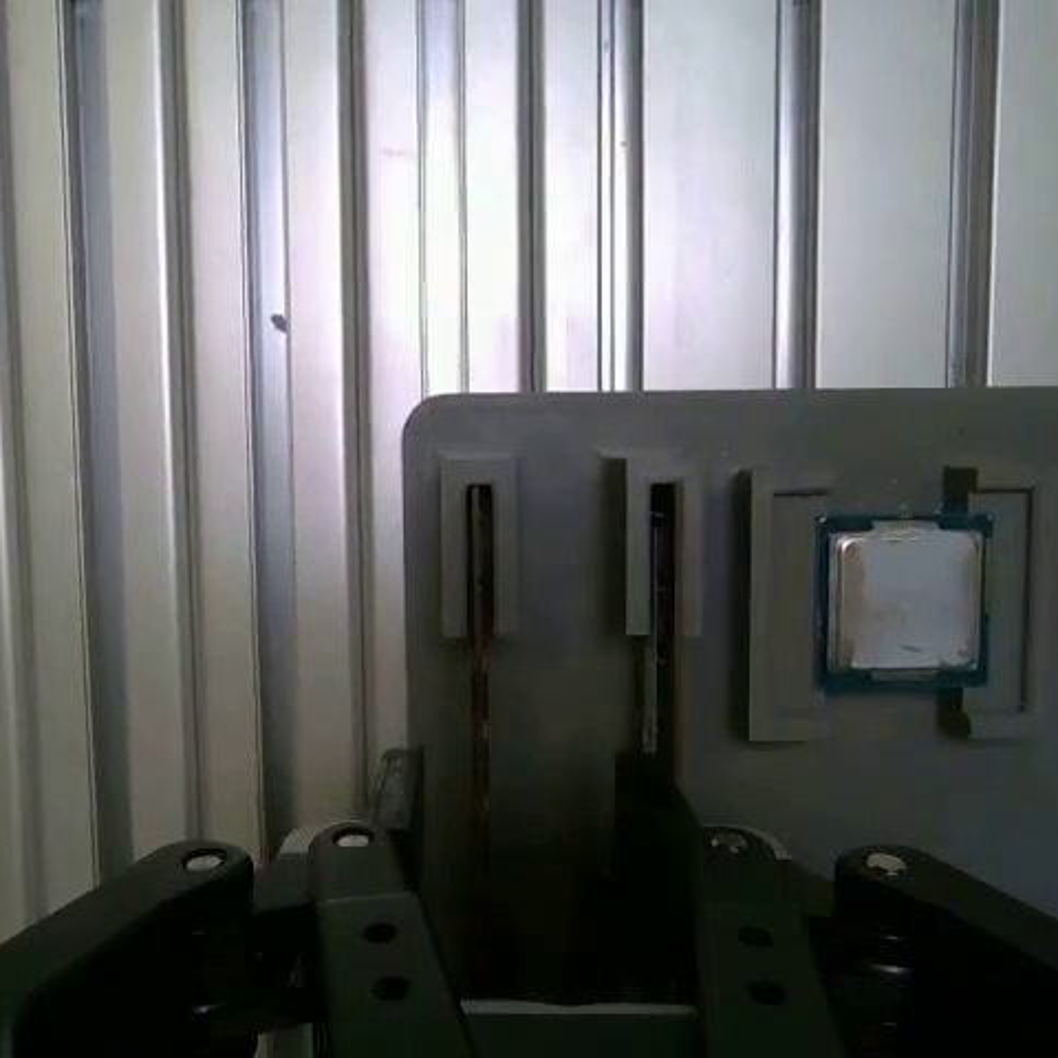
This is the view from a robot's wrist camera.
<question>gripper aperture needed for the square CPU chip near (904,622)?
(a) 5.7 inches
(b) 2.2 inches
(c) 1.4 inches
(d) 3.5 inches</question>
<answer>(c) 1.4 inches</answer>
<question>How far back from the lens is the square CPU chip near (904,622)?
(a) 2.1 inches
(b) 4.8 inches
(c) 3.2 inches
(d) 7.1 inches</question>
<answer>(d) 7.1 inches</answer>
